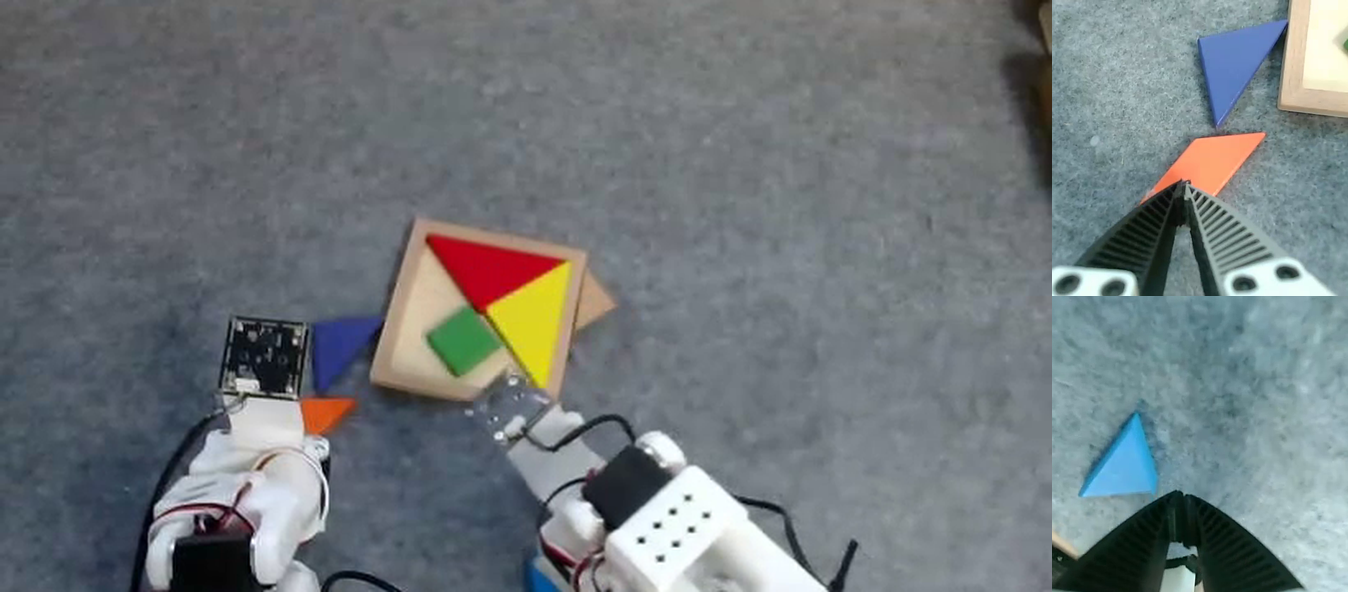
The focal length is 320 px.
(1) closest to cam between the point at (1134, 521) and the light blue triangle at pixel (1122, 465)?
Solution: point at (1134, 521)
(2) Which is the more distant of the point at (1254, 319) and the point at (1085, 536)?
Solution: point at (1085, 536)
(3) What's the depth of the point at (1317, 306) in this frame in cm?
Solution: 10.6
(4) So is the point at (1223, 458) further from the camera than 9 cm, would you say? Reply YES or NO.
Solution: YES
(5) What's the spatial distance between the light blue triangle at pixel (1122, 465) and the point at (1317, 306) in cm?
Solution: 9.2
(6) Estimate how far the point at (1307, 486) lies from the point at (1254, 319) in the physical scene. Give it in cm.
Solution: 7.3
